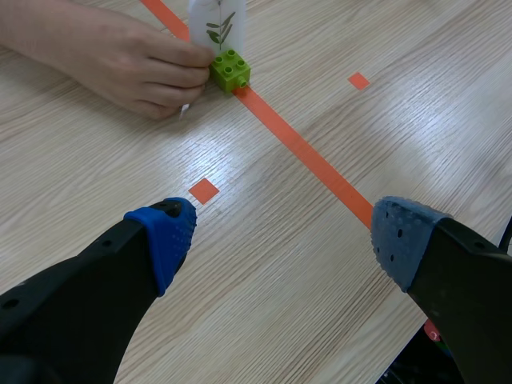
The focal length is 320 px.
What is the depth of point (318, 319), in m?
0.252
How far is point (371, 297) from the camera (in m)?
0.262
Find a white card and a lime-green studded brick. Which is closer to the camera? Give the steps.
White card: at (216, 20), depth ≈ 27.9 cm
Lime-green studded brick: at (230, 71), depth ≈ 31.2 cm
Comparison: 27.9 < 31.2
Closer: white card
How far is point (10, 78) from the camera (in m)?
0.311
